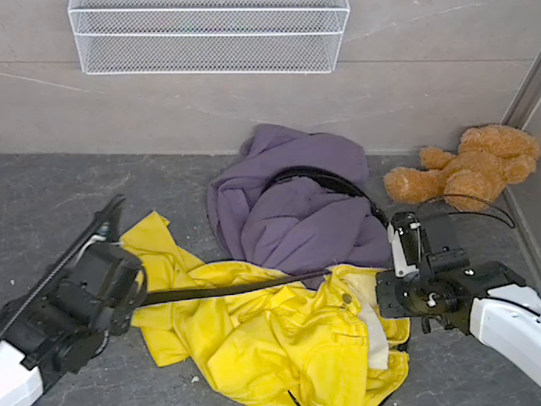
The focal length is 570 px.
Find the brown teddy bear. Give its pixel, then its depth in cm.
(488, 160), 110.9 cm
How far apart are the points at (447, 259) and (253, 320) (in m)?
0.337
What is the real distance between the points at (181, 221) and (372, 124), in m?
0.461
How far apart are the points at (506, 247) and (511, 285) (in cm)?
55.0
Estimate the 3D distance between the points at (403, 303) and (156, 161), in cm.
62.9
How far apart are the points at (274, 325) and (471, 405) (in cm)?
33.1
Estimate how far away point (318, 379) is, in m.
0.843
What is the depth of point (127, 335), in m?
0.963
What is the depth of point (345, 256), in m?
0.962
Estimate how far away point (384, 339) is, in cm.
86.2
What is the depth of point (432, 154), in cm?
118.6
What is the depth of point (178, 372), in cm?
92.4
